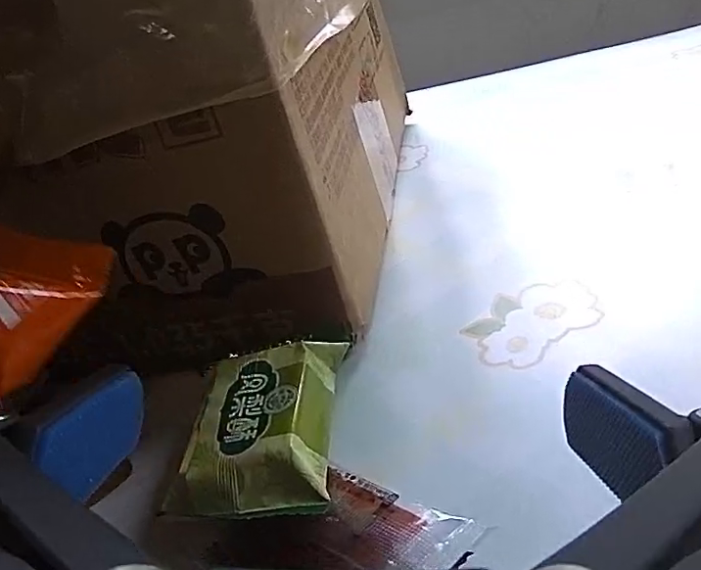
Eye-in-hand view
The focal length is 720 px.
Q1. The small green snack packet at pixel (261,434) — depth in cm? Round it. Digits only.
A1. 20

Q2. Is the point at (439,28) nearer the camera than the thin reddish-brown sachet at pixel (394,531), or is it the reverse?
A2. thin reddish-brown sachet at pixel (394,531)

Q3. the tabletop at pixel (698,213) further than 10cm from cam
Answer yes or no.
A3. Yes

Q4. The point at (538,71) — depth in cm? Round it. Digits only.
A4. 42

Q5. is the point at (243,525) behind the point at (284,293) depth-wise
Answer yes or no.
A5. No

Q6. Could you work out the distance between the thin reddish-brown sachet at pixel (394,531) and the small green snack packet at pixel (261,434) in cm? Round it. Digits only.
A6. 5

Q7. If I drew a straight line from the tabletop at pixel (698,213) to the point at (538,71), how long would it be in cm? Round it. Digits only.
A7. 20

